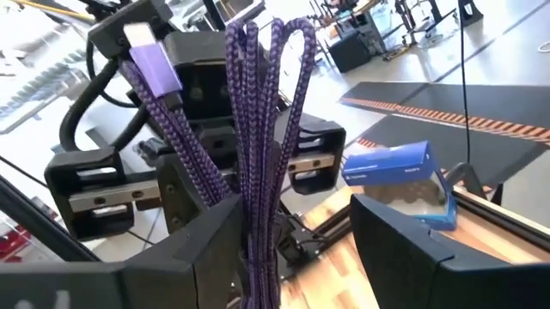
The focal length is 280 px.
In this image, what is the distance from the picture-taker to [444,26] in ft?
13.399

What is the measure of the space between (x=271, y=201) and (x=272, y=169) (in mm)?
14

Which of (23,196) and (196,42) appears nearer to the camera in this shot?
(196,42)

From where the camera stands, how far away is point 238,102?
105 mm

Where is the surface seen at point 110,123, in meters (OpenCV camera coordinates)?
(-2.727, -0.564, 4.662)

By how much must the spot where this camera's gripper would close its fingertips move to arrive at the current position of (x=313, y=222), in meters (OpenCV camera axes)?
(0.108, 0.175, 0.706)

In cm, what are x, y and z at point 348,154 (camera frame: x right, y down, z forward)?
(75.0, -2.5, 275.8)

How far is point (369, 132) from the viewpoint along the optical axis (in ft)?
9.416

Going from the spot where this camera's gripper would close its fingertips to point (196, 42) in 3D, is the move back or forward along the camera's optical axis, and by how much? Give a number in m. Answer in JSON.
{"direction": "forward", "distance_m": 0.058}

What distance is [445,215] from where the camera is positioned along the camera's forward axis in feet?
1.798

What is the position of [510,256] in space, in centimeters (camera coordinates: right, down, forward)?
(39.8, 16.6, 46.1)

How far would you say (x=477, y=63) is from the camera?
2745 millimetres

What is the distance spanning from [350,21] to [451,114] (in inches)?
123.52

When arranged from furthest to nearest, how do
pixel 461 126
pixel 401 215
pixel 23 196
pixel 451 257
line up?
pixel 461 126 > pixel 23 196 > pixel 401 215 > pixel 451 257

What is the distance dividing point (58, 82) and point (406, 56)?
528.2 cm

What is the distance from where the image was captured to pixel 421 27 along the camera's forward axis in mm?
4328

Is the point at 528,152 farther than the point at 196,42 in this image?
Yes

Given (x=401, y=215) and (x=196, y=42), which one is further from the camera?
(x=196, y=42)

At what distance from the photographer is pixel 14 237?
433.0 centimetres

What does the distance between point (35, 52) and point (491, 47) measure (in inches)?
216.62

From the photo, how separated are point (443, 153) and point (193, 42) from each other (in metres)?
2.218

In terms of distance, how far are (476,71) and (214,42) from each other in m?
3.252

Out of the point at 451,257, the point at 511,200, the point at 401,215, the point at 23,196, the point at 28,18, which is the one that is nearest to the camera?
the point at 451,257

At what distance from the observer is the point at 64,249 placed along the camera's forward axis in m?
0.572

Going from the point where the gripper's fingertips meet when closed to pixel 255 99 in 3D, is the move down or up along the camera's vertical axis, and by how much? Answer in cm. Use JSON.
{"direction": "up", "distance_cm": 3.9}

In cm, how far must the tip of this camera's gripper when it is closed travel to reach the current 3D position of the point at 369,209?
2.8

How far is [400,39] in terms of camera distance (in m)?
4.527
